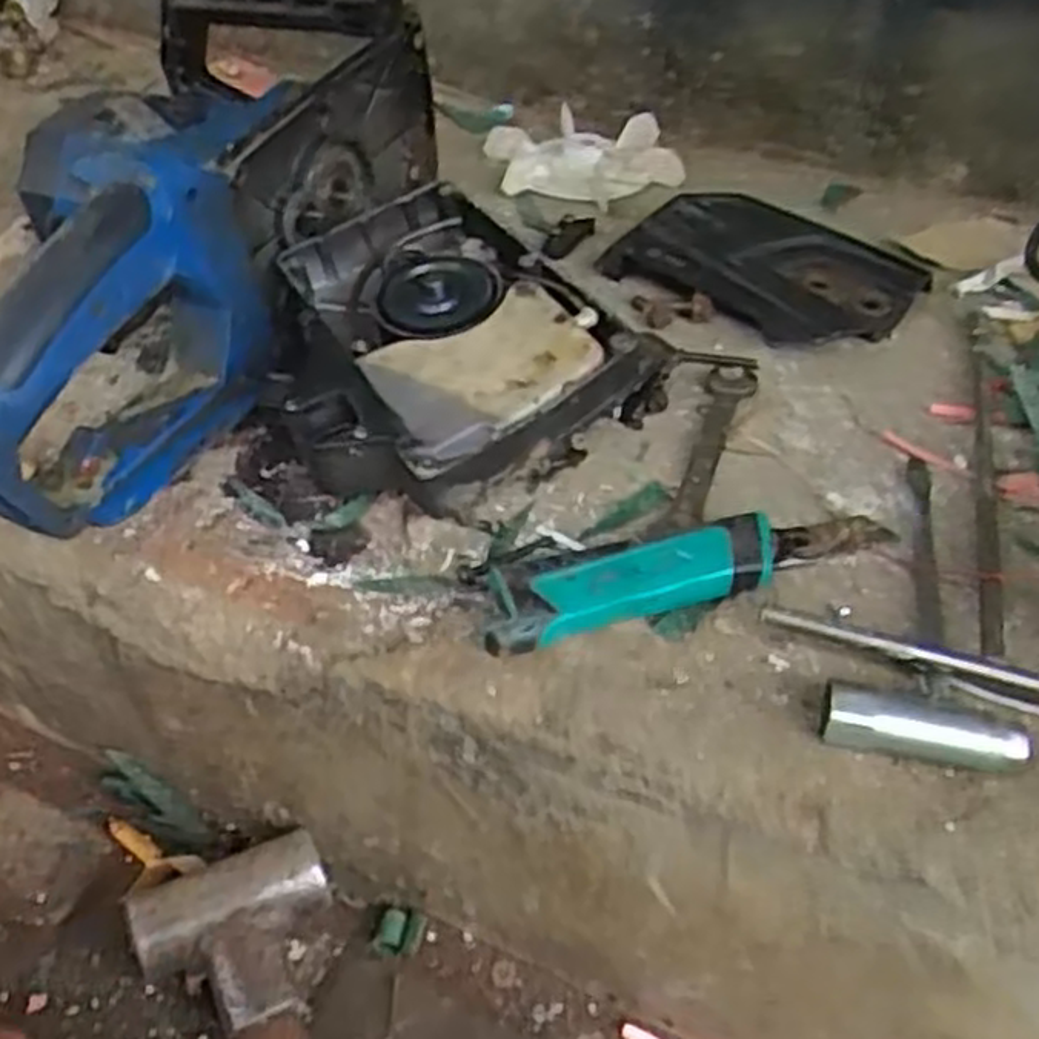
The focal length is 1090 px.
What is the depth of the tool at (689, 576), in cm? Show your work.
Edges: (488, 625), (895, 536)
True size across the view ≈ 17.2 cm
Size in the image = √((895 - 488)² + (625 - 536)²) = 417 px
Depth = focal length · true size / size in the image = 1090 · 17.2 / 417 = 45.0 cm
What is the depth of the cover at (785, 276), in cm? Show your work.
Edges: (639, 221), (899, 324)
True size across the view ≈ 15.6 cm
Size in the image = √((899 - 639)² + (324 - 221)²) = 280 px
Depth = focal length · true size / size in the image = 1090 · 15.6 / 280 = 60.7 cm
